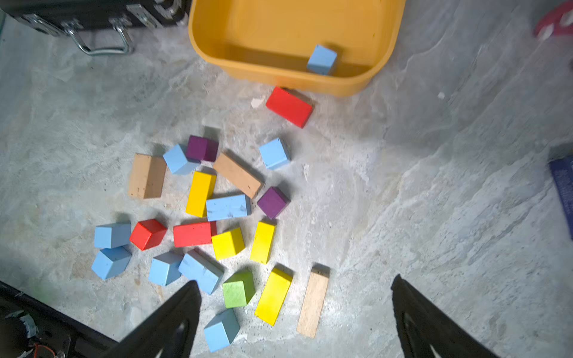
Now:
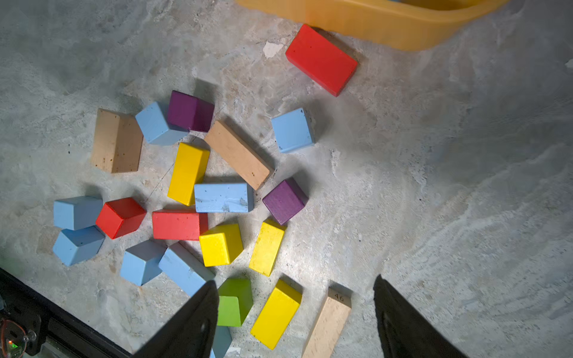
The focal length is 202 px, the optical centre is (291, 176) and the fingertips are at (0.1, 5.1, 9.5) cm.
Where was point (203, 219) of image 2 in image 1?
[213, 226]
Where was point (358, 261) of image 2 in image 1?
[331, 243]
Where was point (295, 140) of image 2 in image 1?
[275, 158]
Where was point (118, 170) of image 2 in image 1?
[148, 196]
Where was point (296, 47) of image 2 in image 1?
[272, 100]
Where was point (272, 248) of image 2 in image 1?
[267, 242]
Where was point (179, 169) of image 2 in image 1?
[194, 191]
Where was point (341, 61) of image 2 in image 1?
[302, 106]
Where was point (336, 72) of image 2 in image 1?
[299, 113]
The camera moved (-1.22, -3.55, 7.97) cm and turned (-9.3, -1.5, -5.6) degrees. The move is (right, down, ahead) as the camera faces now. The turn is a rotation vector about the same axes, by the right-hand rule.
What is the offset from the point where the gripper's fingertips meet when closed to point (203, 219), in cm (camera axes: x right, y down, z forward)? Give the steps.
Match in image 1: (213, 226)
Lens distortion: small, but non-square pixels can throw off triangulation
Depth by eye: about 22.3 cm
Right of the camera: about -9.7 cm
Down from the camera: about 4.4 cm
Offset = (right, down, depth) - fingertips = (-9.7, 4.4, 22.3) - (0.1, 5.1, 9.5) = (-9.8, -0.7, 12.8) cm
If I closed now, would that point be between the fingertips? no
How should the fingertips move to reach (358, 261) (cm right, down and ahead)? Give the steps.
Match in image 1: (331, 243)
Lens distortion: small
With the camera's turn undone = (331, 243) rotated by (9.3, 1.5, 5.6) degrees = (330, 212)
Shift in y = 212 - 261 = -49 px
Pixels from centre = 212 - 176 = 36 px
Depth = (focal length * move down - pixels from centre * move ahead) / shift = (202 * (-3.55) - 36 * 7.97) / (-49) = (-717.1 - 286.92) / (-49) = -1004.02 / (-49) = 20.5 cm
Right of the camera: about 6.8 cm
Down from the camera: about 8.0 cm
Offset = (right, down, depth) - fingertips = (6.8, 8.0, 20.5) - (0.1, 5.1, 9.5) = (6.7, 2.9, 11.0) cm
If I closed now, would that point be between the fingertips? no
